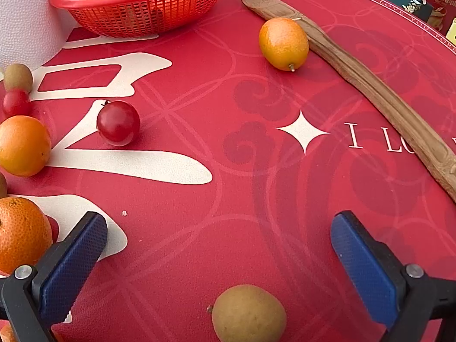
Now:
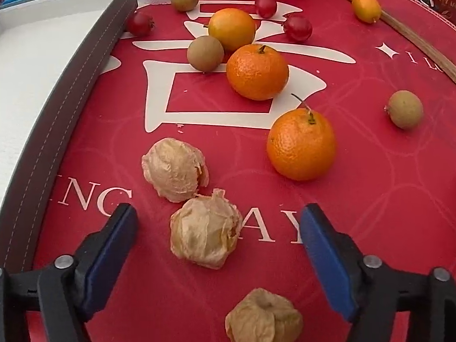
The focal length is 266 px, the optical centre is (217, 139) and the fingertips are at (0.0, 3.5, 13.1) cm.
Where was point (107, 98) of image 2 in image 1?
out of view
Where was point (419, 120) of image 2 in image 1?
[276, 338]
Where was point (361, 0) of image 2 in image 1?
[270, 34]
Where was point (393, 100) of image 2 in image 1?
[222, 304]
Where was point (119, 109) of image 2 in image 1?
out of view
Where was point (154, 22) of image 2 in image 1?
out of view
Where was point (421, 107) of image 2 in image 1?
[283, 319]
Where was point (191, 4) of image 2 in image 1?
[25, 86]
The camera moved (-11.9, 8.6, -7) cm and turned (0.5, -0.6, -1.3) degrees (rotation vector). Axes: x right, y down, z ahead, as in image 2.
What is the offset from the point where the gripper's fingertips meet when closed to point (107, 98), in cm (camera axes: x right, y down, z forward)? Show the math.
Same point in image 1: out of view, so can't triangulate
Depth by eye ≈ 16.9 cm
Right of the camera ≈ -7.5 cm
Down from the camera ≈ -2.8 cm
From the fingertips = (right, down, depth) - fingertips = (-7.5, -2.8, 16.9) - (0.0, 3.5, 13.1) = (-7.5, -6.3, 3.8) cm
If I closed now, would that point be between the fingertips? no
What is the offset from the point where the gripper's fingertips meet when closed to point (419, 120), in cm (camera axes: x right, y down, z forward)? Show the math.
Same point in image 1: (276, 338)
Lens distortion: too large to triangulate
Depth by eye ≈ 14.1 cm
Right of the camera ≈ 13.6 cm
Down from the camera ≈ -1.3 cm
From the fingertips = (right, down, depth) - fingertips = (13.6, -1.3, 14.1) - (0.0, 3.5, 13.1) = (13.6, -4.8, 1.0) cm
If I closed now, would that point be between the fingertips? no
